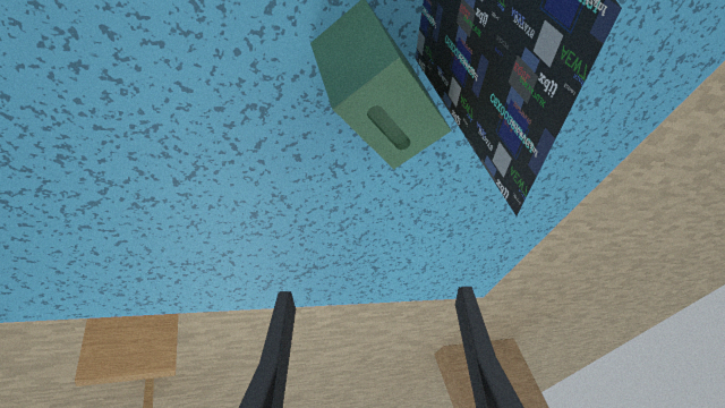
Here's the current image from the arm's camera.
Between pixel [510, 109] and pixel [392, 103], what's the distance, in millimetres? about 64 mm
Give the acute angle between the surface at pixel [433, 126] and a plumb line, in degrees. about 90°
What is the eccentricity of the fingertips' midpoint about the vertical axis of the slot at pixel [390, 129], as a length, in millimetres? about 45 mm
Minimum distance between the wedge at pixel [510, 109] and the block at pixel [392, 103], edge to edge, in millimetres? about 5 mm
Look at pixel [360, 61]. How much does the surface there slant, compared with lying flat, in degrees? about 90°
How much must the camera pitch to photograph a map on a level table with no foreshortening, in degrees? about 51°
